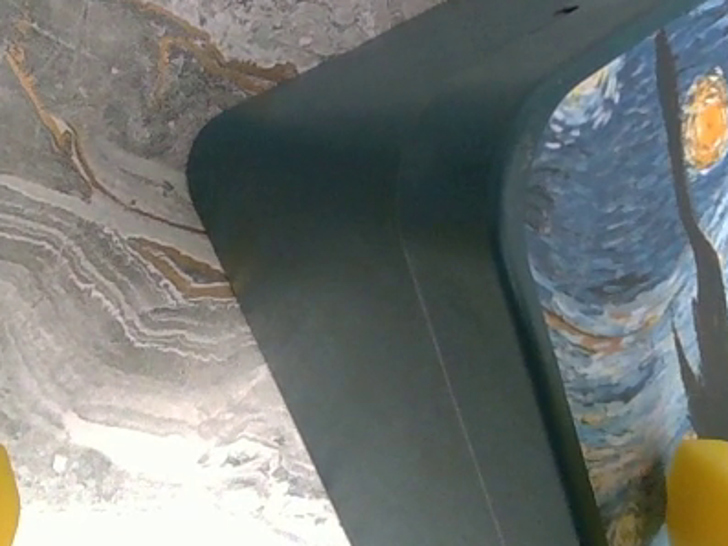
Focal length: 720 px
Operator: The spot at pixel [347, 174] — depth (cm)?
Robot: 8.7 centimeters
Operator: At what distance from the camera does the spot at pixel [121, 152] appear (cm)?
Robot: 12.0 centimeters
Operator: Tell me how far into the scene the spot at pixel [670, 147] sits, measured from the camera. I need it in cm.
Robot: 8.6 centimeters
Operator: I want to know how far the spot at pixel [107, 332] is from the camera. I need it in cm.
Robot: 12.3 centimeters
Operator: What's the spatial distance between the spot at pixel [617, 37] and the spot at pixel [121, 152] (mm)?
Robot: 81 millimeters
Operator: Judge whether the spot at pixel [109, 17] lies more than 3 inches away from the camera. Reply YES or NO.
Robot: YES
